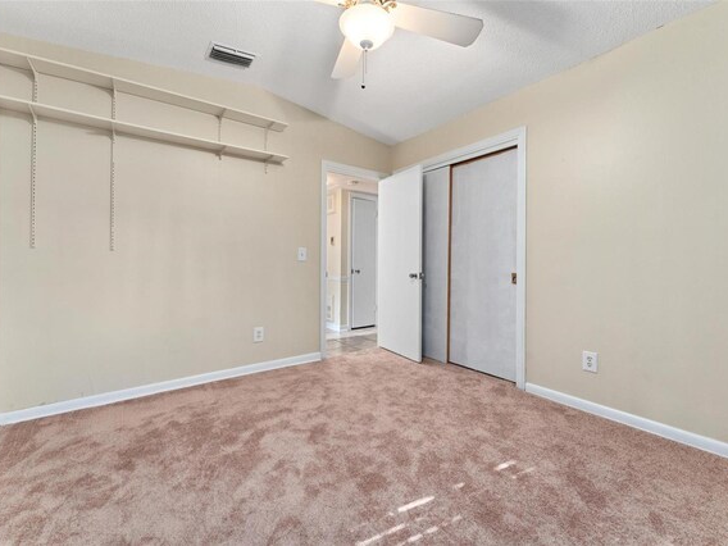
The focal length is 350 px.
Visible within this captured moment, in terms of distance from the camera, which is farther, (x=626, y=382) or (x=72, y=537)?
(x=626, y=382)

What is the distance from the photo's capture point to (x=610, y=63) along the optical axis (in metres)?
2.17

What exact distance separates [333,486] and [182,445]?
93 cm

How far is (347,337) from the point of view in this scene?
478 cm

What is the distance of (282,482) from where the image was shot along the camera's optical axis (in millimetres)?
1577

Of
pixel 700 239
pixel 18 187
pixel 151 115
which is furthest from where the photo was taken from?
pixel 151 115

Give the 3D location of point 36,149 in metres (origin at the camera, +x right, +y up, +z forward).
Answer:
(-2.06, 0.78, 2.29)

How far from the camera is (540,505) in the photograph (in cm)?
139

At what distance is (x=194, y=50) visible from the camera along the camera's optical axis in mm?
2552

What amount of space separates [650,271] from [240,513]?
245 cm

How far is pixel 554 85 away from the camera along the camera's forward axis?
97.7 inches

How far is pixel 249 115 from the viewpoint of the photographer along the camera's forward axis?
2.94m

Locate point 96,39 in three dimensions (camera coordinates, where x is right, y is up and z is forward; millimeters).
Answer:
(-1751, 1538, 2370)

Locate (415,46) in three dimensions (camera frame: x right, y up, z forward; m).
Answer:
(0.35, 1.52, 2.35)

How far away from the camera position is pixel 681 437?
1.86 metres

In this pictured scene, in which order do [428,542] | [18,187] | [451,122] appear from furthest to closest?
[451,122], [18,187], [428,542]

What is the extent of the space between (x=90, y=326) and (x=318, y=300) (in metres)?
1.77

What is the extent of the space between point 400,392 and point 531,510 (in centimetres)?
136

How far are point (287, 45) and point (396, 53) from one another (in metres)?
0.76

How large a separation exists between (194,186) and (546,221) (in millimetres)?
2739

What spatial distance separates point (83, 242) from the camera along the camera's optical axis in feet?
8.06

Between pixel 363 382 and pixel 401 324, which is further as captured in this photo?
pixel 401 324

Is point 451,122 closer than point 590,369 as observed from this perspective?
No
